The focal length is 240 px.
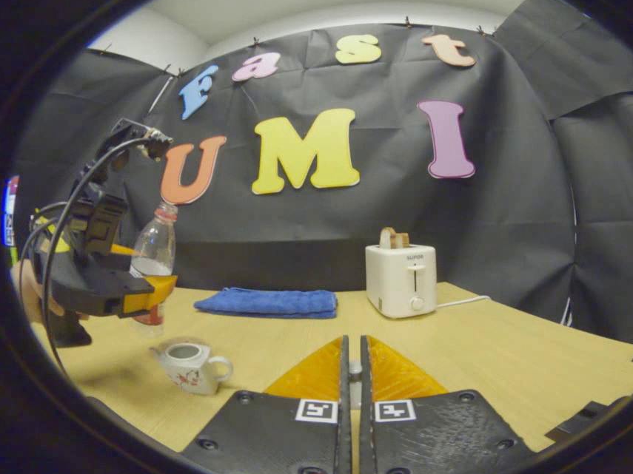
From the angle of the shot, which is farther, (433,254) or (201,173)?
(201,173)

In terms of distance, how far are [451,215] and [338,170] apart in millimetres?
382

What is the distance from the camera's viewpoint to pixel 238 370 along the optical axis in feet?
0.970

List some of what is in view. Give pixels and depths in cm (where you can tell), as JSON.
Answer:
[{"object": "blue towel", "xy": [268, 304], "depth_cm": 54.9}, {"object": "toaster", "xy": [401, 279], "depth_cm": 45.1}, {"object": "teapot", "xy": [192, 364], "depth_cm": 20.0}, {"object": "bottle", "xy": [152, 256]}]

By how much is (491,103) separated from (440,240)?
0.593 m

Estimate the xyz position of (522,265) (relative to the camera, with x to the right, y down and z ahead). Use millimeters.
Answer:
(630, 109, 535)

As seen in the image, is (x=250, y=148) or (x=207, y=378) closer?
(x=207, y=378)

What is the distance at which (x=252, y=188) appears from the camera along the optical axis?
2.572 ft

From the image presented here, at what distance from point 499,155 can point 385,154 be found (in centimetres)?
37.9

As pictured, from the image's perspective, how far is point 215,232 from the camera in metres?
0.789

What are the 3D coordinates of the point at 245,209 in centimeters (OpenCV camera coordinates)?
(-24.2, -10.2, 77.7)

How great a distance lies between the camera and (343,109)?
71.1cm

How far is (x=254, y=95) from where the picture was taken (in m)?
0.814

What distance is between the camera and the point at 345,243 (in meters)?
0.702

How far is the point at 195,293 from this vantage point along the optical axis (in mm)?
733

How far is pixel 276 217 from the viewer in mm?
752

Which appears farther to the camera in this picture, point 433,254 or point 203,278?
point 203,278

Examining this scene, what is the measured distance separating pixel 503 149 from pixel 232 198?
93.1cm
